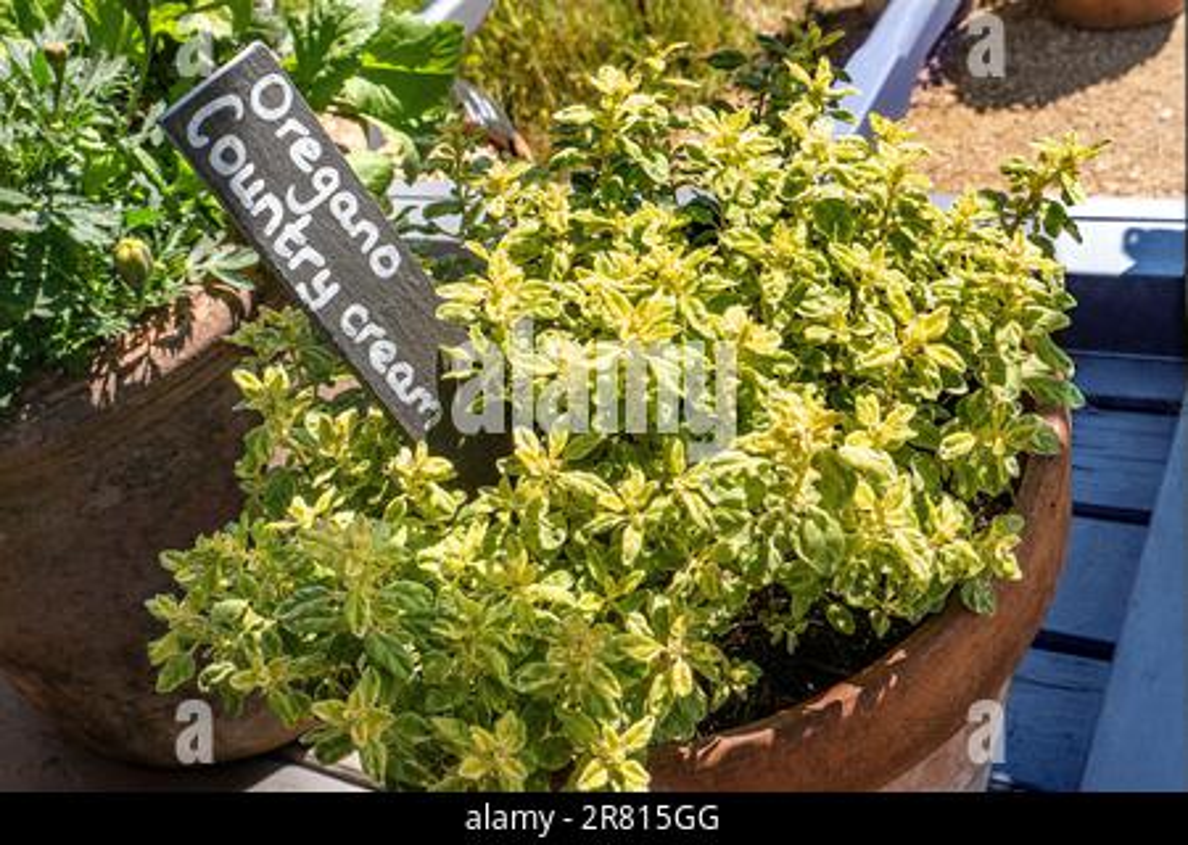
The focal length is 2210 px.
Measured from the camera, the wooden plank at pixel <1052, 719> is 40.4 in away.
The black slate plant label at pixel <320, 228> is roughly 1.8 in across.
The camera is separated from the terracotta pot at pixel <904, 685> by 32.3 in.
